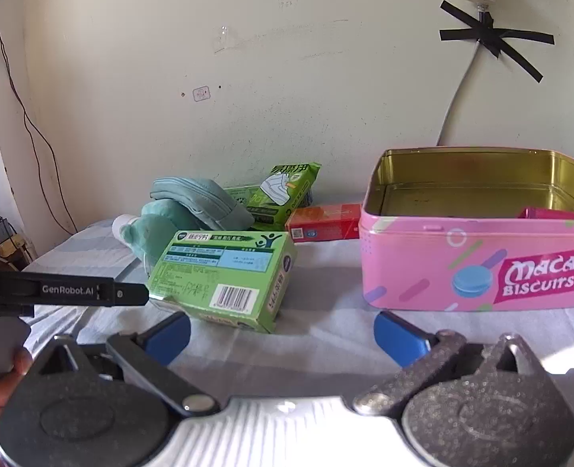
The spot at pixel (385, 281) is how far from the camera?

The distance between the lens and the spot at pixel (385, 281) is 19 centimeters.

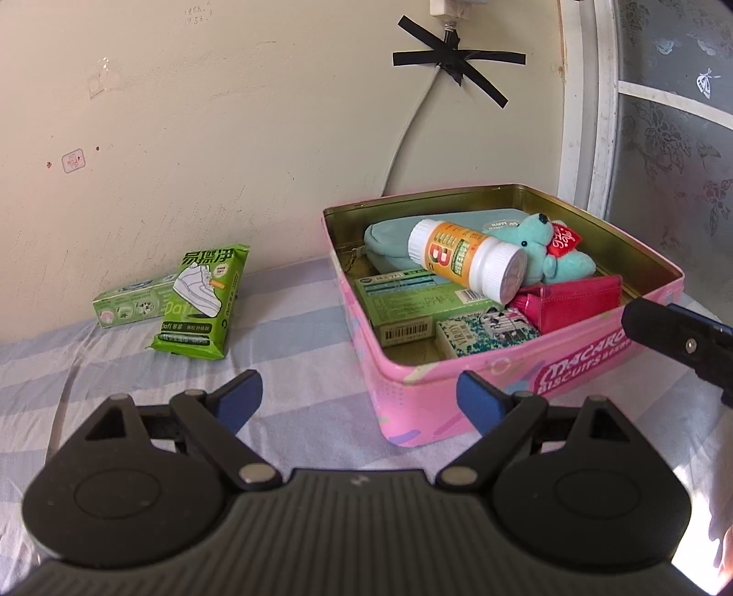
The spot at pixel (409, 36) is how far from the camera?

The distance between the lens and the spot at pixel (409, 36) is 32 centimeters.

